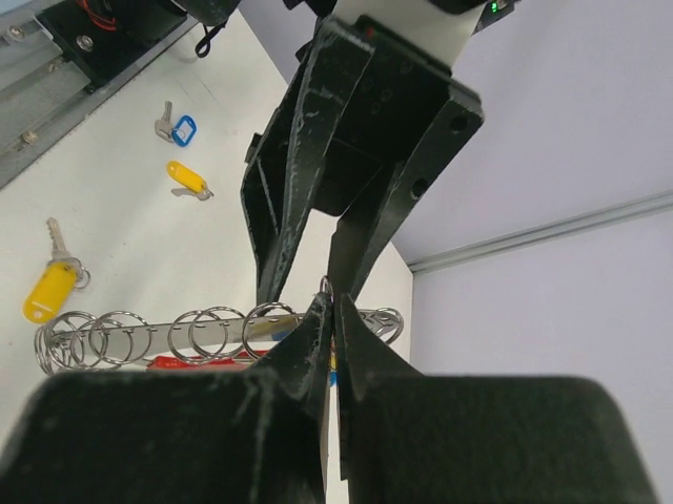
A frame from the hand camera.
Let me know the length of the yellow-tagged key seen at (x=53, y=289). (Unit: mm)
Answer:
48 millimeters
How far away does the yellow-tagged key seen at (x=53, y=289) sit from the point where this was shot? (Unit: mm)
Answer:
301 millimeters
